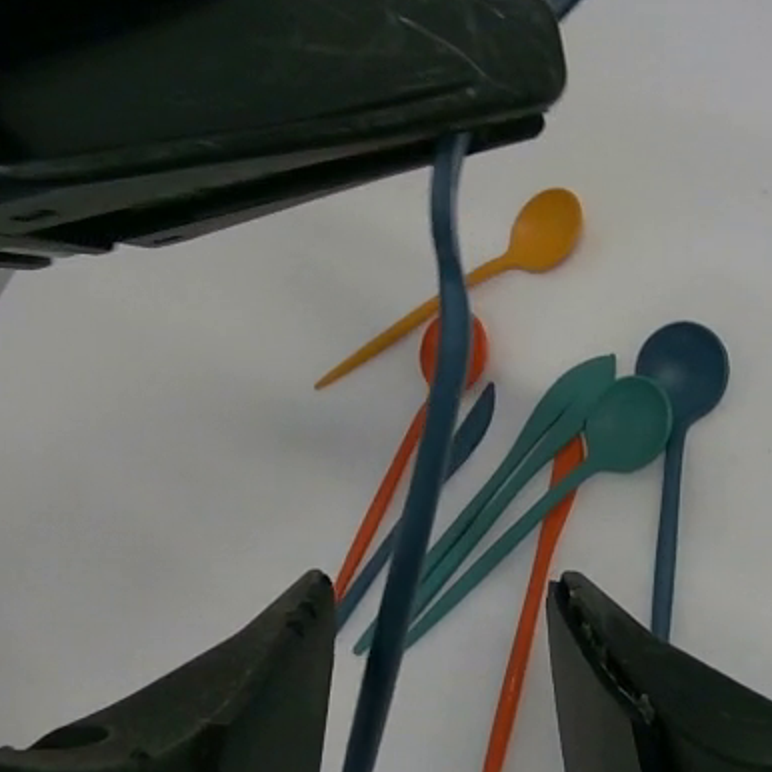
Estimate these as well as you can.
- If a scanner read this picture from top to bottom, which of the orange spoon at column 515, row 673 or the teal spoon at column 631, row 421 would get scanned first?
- The teal spoon.
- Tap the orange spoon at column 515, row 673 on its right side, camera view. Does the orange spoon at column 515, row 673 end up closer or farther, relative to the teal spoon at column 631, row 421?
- Farther.
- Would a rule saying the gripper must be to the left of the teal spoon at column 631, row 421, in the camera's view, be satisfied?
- Yes.
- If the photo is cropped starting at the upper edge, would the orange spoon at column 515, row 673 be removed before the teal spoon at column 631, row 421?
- No.
